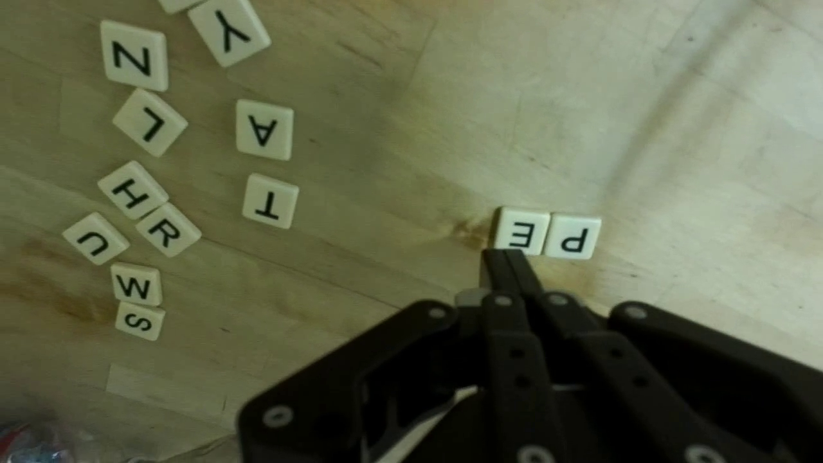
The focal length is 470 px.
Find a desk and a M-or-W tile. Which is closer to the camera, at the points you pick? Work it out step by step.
Desk: pixel (411, 136), depth ≈ 16.8 cm
M-or-W tile: pixel (136, 284), depth ≈ 20.3 cm
Depths: 16.8 < 20.3
Answer: desk
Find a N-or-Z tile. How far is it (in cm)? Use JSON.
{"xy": [135, 55], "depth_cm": 15.2}
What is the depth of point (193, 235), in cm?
18.9
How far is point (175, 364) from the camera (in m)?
0.234
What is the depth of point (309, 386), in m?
0.094
